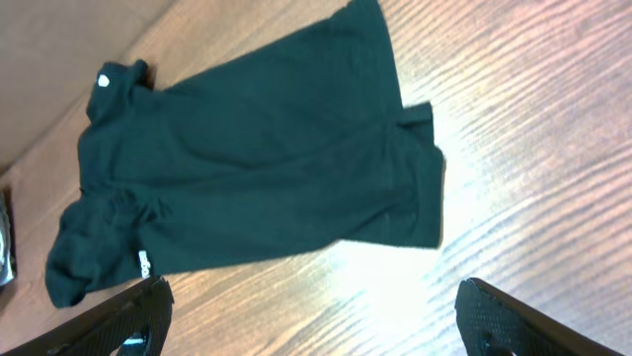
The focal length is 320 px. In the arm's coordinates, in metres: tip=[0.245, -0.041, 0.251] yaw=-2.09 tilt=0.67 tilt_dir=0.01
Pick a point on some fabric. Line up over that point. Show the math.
Fabric: pixel (260, 162)
Spot straight below the gripper: (406, 244)
Offset right in the picture: about -0.184 m
Offset up in the picture: about 0.099 m
Picture right, in the arm's axes = (cos(yaw), sin(yaw)) = (cos(-2.09), sin(-2.09)) = (-0.496, -0.868)
Picture up, in the arm's axes = (-sin(yaw), cos(yaw)) = (0.868, -0.496)
Move = offset right * picture right + offset up * picture up = -0.184 * (-0.496, -0.868) + 0.099 * (0.868, -0.496) = (0.177, 0.111) m
New position = tip + move = (0.245, -0.041) + (0.177, 0.111) = (0.422, 0.070) m
Length of the move = sqrt(0.177^2 + 0.111^2) = 0.209 m
Lined up before moving (within 0.02 m)? 0.209 >= 0.02, so no
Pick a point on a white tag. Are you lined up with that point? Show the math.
White tag: pixel (145, 265)
Spot straight below the gripper: (406, 244)
Offset right in the picture: about -0.364 m
Offset up in the picture: about -0.043 m
Picture right, in the arm's axes = (cos(yaw), sin(yaw)) = (cos(-2.09), sin(-2.09)) = (-0.496, -0.868)
Picture up, in the arm's axes = (-sin(yaw), cos(yaw)) = (0.868, -0.496)
Move = offset right * picture right + offset up * picture up = -0.364 * (-0.496, -0.868) + (-0.043) * (0.868, -0.496) = (0.143, 0.337) m
New position = tip + move = (0.245, -0.041) + (0.143, 0.337) = (0.388, 0.296) m
Length of the move = sqrt(0.143^2 + 0.337^2) = 0.366 m
Lined up (within 0.02 m)? 0.366 >= 0.02, so no
